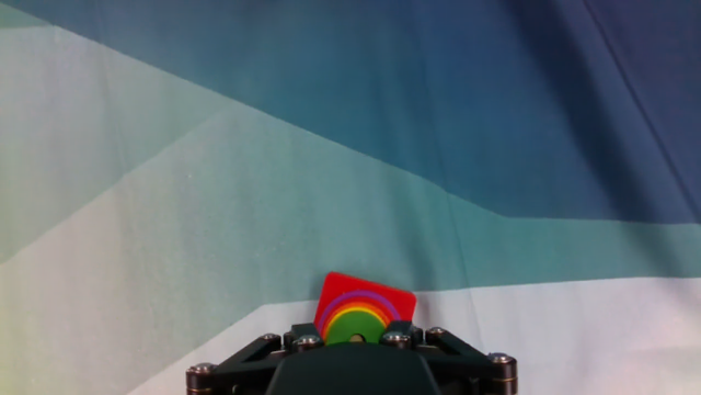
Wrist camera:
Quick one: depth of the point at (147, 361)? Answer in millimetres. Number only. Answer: 321
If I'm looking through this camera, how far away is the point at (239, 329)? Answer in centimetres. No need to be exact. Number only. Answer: 32
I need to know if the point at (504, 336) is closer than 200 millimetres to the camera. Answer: No.
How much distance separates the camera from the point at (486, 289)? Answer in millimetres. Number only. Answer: 318
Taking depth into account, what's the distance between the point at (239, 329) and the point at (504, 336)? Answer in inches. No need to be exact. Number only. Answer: 7
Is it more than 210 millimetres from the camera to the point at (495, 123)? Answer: Yes.
